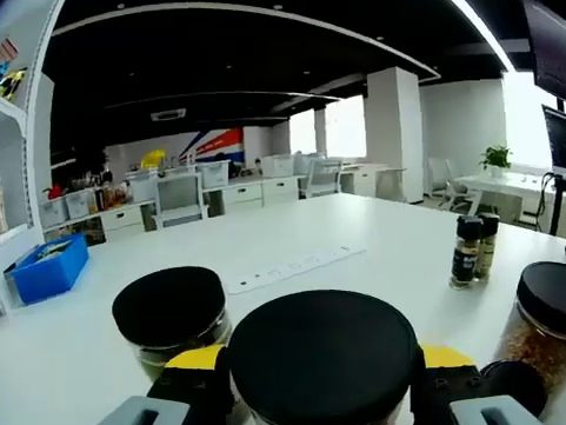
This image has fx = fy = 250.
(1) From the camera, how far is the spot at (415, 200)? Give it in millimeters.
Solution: It's about 3953 mm away.
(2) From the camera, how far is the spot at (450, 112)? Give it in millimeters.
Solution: Approximately 3819 mm.
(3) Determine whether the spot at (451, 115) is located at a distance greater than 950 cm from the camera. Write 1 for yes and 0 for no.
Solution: 0
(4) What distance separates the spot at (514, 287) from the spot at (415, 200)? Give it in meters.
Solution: 4.21 m or so.
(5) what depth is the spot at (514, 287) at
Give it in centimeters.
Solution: Depth: 25 cm.
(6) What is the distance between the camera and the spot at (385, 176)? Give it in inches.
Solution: It's 145 in away.
